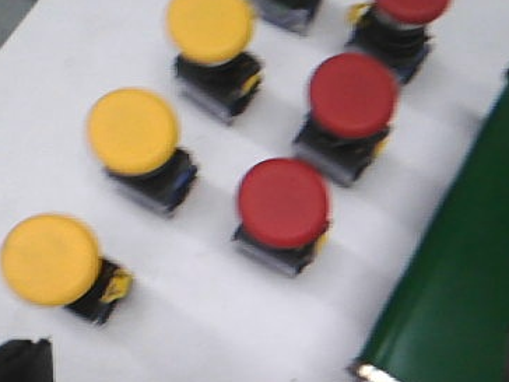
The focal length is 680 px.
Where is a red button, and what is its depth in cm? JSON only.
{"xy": [281, 197], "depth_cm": 27.3}
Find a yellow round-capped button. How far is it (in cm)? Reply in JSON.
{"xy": [210, 17], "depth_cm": 29.2}
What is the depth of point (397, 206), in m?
0.351
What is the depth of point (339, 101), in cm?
28.5
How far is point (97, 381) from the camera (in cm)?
32.4
